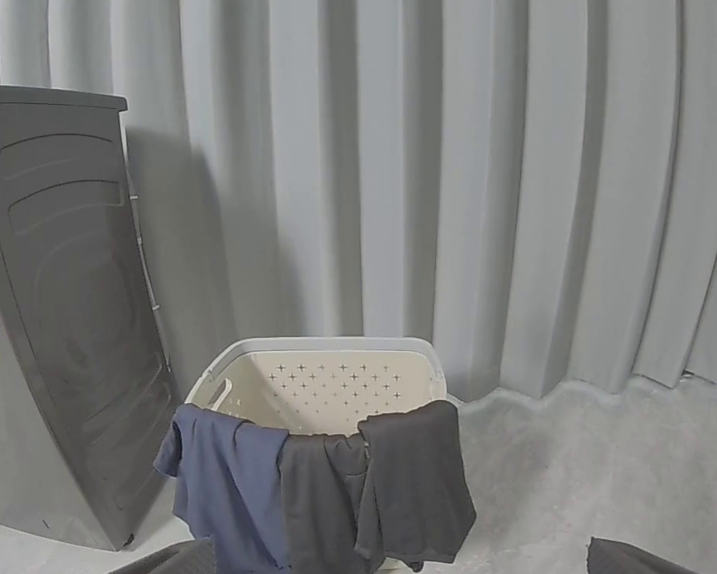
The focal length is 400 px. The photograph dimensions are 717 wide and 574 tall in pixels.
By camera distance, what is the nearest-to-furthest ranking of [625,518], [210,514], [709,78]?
[210,514], [625,518], [709,78]

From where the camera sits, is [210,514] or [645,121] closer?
[210,514]

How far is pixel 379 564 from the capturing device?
0.55 metres

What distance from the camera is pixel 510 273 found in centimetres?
101.8

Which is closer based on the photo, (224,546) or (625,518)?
(224,546)

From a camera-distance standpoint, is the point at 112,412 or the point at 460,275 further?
the point at 460,275

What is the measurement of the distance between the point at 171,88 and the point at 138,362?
646 millimetres

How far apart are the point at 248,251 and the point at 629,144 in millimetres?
988

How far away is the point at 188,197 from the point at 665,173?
1.19 metres

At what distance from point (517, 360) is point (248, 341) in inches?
29.30

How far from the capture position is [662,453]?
2.651 feet

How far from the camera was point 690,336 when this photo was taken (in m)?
0.97

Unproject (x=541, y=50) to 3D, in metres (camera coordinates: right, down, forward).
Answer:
(0.413, -0.566, 0.832)

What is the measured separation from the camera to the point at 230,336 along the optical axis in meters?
1.06

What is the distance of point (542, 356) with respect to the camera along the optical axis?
3.372 feet

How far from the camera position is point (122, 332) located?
753 mm

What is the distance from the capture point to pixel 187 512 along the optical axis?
0.55 m

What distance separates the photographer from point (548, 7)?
78.7 centimetres

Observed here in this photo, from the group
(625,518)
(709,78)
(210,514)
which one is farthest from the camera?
(709,78)

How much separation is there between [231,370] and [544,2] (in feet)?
3.44

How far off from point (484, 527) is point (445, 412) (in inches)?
15.12

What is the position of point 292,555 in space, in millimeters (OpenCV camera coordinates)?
(-103, 383, 503)

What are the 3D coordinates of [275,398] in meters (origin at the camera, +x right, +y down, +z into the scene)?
(-0.169, 0.220, 0.780)
